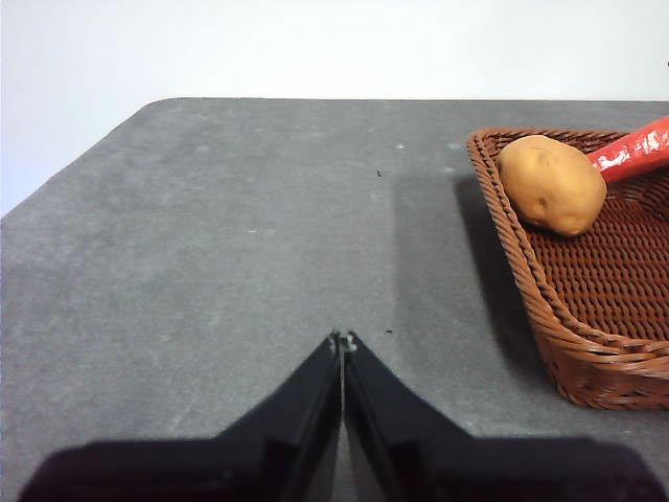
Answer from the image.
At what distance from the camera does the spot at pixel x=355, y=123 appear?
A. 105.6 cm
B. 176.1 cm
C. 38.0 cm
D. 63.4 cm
D
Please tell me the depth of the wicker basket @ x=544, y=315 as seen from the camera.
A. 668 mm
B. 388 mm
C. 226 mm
C
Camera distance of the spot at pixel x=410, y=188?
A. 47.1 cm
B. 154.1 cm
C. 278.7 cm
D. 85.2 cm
A
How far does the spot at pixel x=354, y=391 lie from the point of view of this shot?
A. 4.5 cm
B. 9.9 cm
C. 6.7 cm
B
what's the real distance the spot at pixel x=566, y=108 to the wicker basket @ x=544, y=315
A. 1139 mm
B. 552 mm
B
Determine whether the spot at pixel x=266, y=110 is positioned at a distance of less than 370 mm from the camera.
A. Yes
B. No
B
